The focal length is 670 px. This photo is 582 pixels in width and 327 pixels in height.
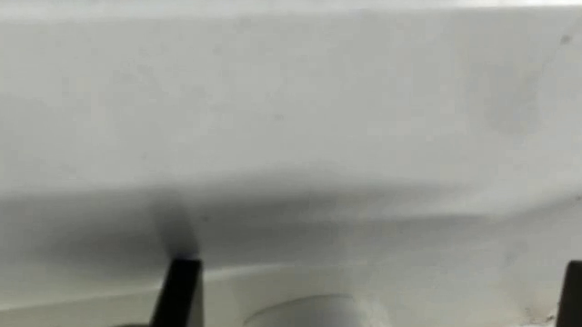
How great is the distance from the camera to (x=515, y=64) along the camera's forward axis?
0.110 m

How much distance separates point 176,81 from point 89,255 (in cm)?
6.0

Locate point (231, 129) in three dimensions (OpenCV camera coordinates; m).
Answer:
(-0.010, -0.005, 0.108)

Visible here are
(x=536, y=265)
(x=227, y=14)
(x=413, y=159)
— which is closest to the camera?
(x=227, y=14)

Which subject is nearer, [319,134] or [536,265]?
[319,134]

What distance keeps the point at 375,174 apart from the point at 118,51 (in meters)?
0.064

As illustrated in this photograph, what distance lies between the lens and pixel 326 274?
0.183 meters

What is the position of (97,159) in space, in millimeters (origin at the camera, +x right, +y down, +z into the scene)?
(-31, -1, 106)

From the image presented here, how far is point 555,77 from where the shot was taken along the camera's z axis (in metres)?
0.117

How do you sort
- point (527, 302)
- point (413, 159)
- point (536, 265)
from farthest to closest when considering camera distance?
1. point (527, 302)
2. point (536, 265)
3. point (413, 159)

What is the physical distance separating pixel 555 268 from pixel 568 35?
0.460 ft

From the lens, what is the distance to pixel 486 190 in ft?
0.504

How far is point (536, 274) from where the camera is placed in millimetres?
230

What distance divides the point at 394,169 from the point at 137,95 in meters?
0.058

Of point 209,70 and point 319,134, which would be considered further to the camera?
point 319,134

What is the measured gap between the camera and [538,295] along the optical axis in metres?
0.258

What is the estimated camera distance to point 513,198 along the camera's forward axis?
6.38 inches

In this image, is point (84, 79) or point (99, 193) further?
point (99, 193)

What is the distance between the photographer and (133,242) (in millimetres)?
137

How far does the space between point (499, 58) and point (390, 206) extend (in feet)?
0.165

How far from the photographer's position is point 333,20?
0.091 meters

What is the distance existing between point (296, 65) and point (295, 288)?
102mm

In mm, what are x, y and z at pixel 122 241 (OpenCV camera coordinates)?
(-35, 16, 136)
